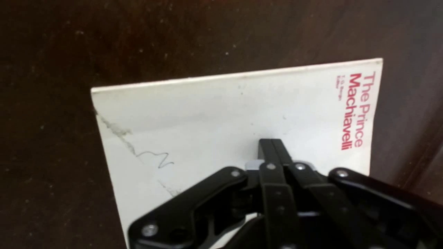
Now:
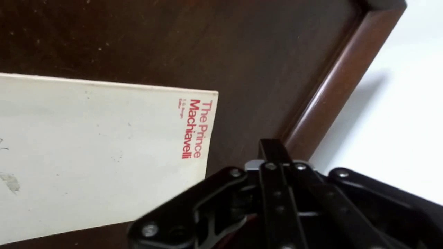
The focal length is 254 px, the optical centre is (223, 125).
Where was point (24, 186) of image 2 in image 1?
hidden
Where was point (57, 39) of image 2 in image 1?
[184, 50]
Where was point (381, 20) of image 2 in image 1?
out of view
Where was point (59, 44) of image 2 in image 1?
[186, 56]
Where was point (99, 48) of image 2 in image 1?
[227, 52]
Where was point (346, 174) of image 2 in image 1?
on the gripper
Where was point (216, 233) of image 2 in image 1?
on the gripper
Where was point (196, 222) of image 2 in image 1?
on the gripper
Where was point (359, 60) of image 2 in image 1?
out of view
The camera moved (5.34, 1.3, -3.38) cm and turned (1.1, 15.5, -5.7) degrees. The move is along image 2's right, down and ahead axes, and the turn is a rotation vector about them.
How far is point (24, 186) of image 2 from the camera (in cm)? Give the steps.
Same point in image 1: hidden, so can't triangulate
Depth ≈ 18.5 cm
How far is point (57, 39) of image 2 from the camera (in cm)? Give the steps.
Same point in image 1: (184, 50)
Lens distortion: small
With the camera's turn undone = (184, 50) rotated by (-1.1, -15.5, 5.7) degrees = (118, 42)
Disparity in x = 118 - 57 = 61 px
Pixels from centre = 118 - 223 = -105 px
Depth = (focal length × move right - pixels from centre × move ahead) / disparity = (254 × 5.34 - (-105) × (-3.38)) / 61 = (1356.36 - 354.9) / 61 = 1001.46 / 61 = 16.4 cm
